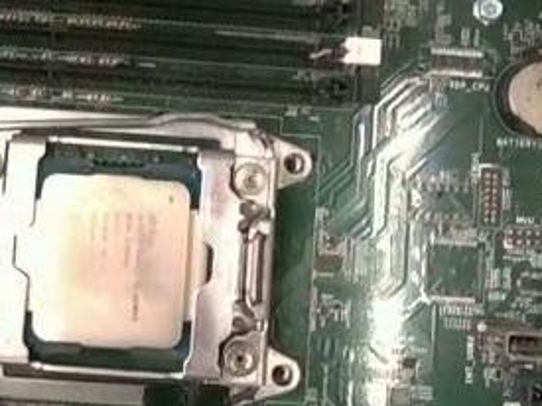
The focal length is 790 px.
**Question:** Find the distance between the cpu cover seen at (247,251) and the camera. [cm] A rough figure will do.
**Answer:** 21 cm

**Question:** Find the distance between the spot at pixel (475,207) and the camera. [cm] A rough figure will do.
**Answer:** 23 cm

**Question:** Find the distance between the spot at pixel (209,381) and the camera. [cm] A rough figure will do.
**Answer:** 21 cm

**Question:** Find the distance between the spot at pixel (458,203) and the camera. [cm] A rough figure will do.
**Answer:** 22 cm

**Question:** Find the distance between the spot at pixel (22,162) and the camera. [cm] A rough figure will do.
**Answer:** 19 cm

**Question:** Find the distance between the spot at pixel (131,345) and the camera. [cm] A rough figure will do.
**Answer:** 20 cm

